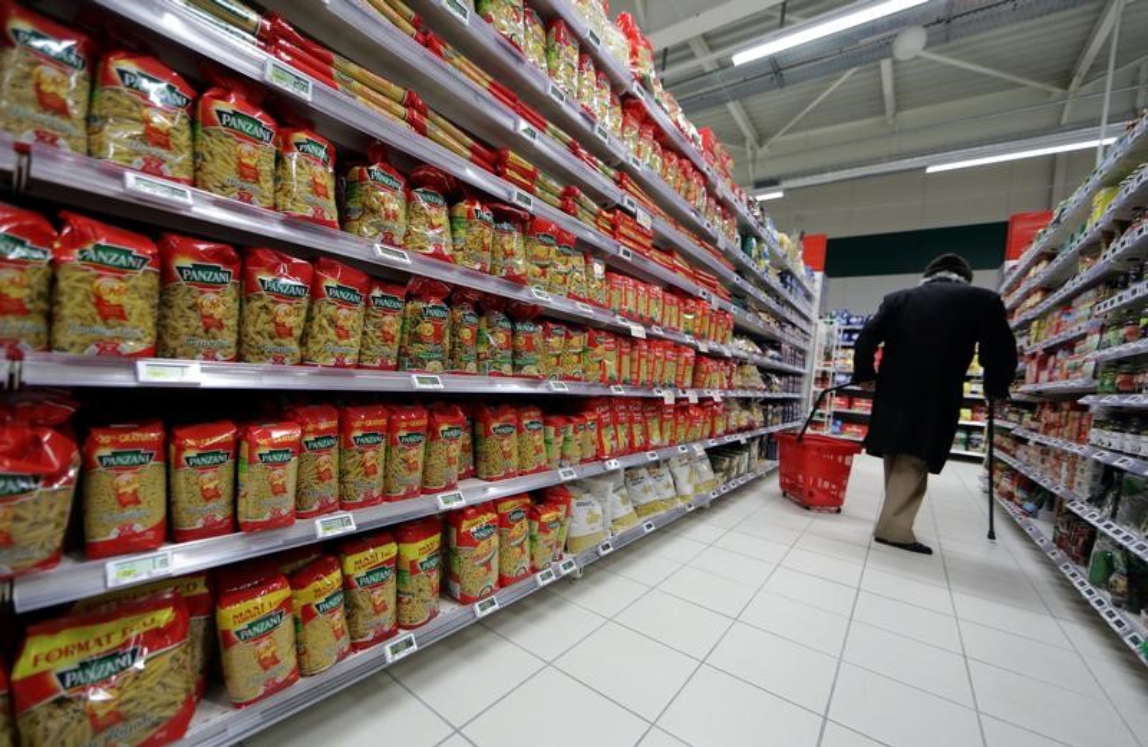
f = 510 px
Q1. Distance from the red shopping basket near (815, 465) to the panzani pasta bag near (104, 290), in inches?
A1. Around 121.7 inches.

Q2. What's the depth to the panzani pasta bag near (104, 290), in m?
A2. The panzani pasta bag near (104, 290) sits about 0.926 metres away.

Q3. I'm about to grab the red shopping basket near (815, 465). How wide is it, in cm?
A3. About 40.4 centimetres, judging by the image.

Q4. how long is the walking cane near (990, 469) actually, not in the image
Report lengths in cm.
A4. close to 73.1 centimetres

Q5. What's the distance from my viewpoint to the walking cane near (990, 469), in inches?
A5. Maybe 105.7 inches.

